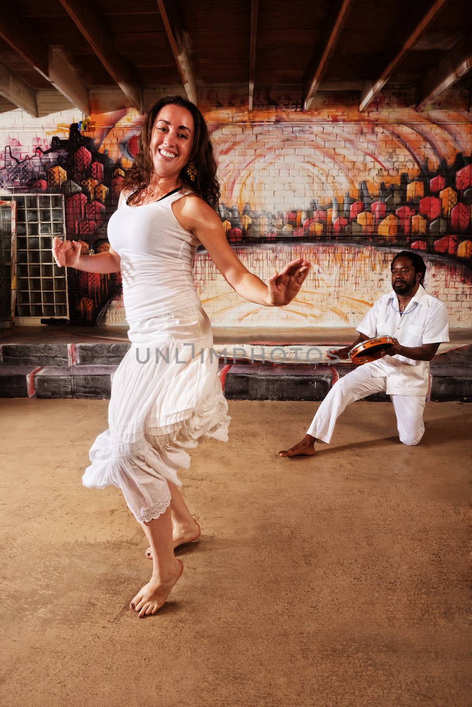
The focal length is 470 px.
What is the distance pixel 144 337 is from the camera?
1.55 metres

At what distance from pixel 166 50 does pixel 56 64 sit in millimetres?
1256

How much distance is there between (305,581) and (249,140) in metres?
5.80

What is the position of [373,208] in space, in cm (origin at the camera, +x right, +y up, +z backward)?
(186, 197, -631)

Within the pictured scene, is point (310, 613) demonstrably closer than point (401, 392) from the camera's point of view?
Yes

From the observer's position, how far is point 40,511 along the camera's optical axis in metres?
2.42

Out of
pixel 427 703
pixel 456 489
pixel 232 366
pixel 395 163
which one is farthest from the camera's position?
pixel 395 163

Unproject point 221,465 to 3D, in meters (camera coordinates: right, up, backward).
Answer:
(-0.09, -0.73, -3.02)

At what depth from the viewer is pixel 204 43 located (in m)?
5.07

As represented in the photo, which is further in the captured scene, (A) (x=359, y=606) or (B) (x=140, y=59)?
(B) (x=140, y=59)

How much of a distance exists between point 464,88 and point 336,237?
2472mm

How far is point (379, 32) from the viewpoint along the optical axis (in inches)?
189

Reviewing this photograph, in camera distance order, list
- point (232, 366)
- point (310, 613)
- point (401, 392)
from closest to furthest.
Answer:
1. point (310, 613)
2. point (401, 392)
3. point (232, 366)

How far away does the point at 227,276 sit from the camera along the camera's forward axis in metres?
1.50

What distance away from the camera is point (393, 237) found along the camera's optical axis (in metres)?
6.35

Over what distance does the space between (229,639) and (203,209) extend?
4.58 feet

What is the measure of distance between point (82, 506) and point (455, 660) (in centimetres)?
182

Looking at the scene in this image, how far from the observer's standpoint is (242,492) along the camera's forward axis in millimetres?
2641

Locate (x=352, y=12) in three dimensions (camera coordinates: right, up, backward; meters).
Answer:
(1.11, 3.24, -4.42)

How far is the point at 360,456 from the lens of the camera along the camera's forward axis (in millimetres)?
3166

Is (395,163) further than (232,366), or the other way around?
(395,163)

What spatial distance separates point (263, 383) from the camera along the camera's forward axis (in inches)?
182

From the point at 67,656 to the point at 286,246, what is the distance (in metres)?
5.68
